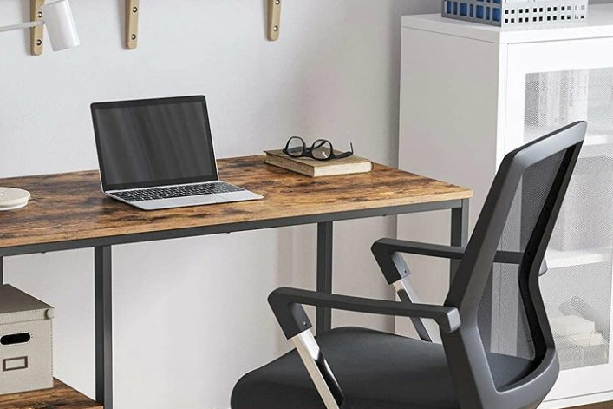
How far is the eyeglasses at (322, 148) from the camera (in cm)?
337.5
